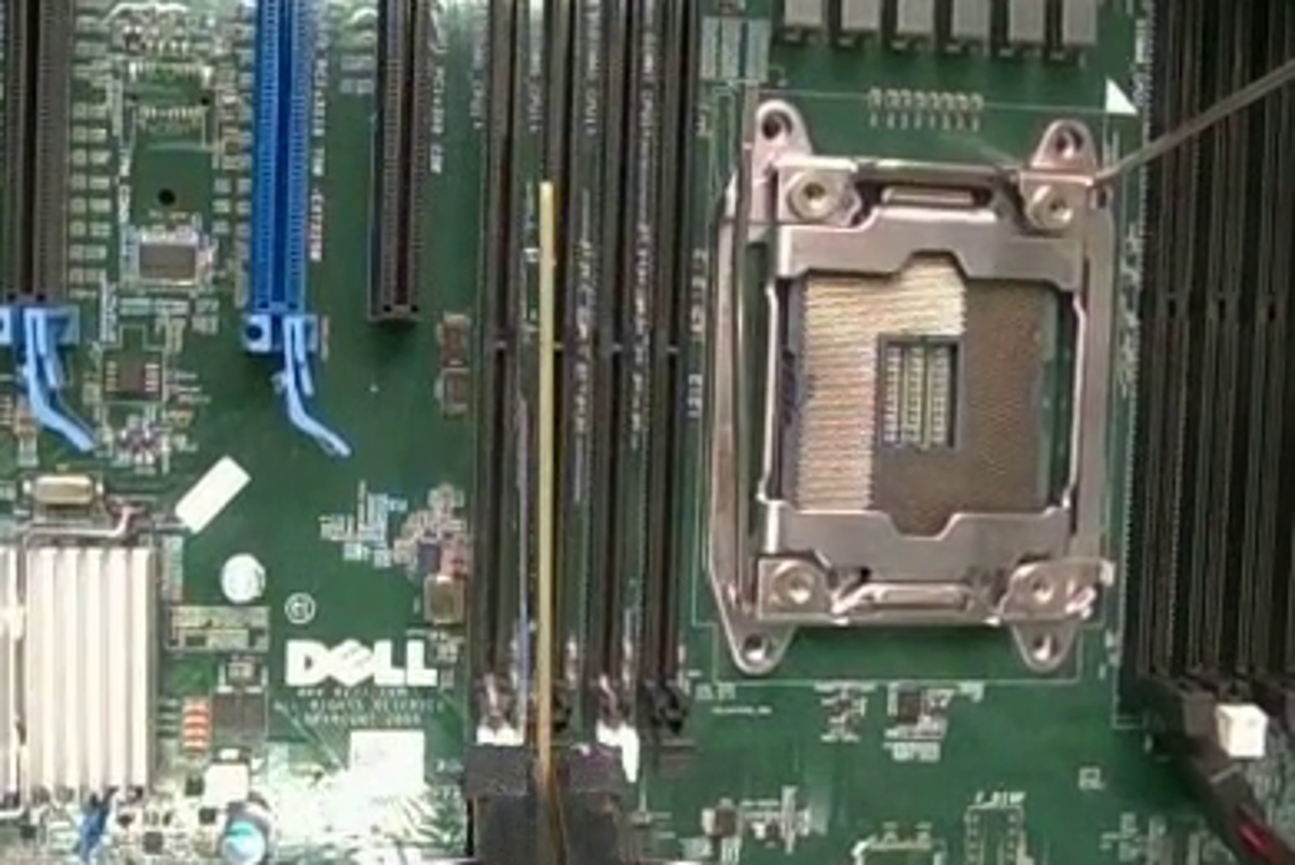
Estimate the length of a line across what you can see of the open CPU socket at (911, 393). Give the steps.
Real size ≈ 8.4 cm
Edge pixels: (909, 623), (914, 162)
Size in the image = sqrt((914 - 909)^2 + (623 - 162)^2) = 461 px
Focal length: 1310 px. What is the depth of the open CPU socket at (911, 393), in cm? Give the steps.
Depth = focal length * real size / size in the image = 1310 * 8.4 / 461 = 23.9 cm
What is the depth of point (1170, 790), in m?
0.250
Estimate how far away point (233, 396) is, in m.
0.227
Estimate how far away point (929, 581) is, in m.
0.238
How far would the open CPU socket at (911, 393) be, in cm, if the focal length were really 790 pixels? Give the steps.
Depth = focal length * real size / size in the image = 790 * 8.4 / 461 = 14.4 cm
